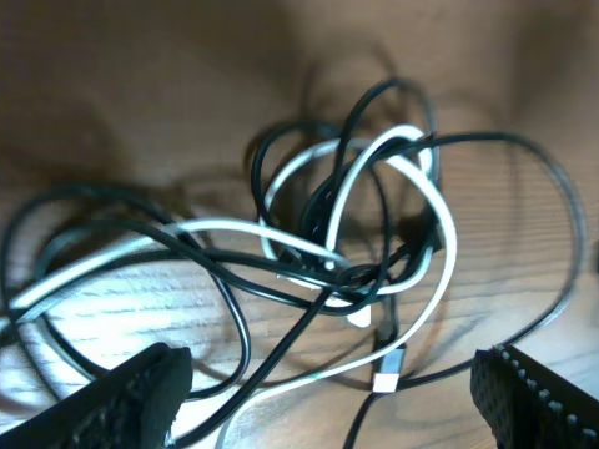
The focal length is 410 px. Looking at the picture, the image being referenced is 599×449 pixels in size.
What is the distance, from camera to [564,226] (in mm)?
271

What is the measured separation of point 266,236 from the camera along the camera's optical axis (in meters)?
0.145

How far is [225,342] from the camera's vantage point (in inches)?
6.40

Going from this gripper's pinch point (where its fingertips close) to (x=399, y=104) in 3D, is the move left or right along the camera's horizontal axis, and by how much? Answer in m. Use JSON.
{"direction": "right", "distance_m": 0.038}

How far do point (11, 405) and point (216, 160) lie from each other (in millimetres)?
100

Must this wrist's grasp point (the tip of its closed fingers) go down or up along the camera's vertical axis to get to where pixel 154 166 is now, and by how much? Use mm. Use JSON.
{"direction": "up", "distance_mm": 53}

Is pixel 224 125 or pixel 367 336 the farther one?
pixel 367 336

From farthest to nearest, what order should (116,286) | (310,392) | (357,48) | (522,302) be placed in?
(522,302)
(310,392)
(357,48)
(116,286)

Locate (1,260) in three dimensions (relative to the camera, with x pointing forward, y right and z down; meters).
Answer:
(0.122, -0.085, 0.010)

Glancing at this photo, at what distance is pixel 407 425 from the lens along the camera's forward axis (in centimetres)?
23.3

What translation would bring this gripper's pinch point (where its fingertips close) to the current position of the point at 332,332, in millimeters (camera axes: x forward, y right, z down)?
(94, 9, 16)

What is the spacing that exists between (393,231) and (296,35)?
97mm

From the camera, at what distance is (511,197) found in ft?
0.763

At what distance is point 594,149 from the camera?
0.269 m

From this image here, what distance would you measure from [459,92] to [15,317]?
0.655ft

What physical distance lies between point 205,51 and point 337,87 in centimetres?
5.3

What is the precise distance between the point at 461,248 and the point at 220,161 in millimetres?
145

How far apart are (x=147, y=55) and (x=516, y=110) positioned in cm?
19.1

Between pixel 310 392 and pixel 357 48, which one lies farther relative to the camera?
pixel 310 392

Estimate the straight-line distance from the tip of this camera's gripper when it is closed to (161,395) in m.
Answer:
0.038

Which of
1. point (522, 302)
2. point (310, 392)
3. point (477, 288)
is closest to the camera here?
point (310, 392)

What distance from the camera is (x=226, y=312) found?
0.524 feet

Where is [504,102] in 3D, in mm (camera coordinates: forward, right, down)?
(212, 112, -67)

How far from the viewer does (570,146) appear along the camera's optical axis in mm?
254

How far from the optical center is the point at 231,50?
13.9cm

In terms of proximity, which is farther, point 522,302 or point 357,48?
point 522,302

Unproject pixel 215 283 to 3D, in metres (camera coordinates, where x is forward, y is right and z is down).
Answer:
(0.155, -0.031, 0.022)
